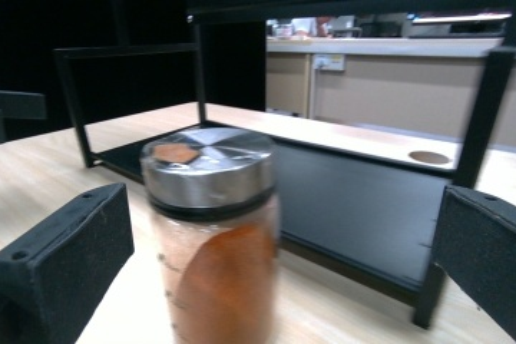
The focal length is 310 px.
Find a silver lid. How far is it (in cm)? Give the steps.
Location: (207, 165)
Opposite edges: (142, 167), (271, 167)
Size in pixels = 271 - 142 = 129 px
Actual size ≈ 2.6 cm
Depth = focal length · actual size / size in pixels = 310 · 2.6 / 129 = 6.2 cm
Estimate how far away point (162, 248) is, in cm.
7.0
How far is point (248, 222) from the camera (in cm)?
6.6
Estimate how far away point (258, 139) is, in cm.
7.2
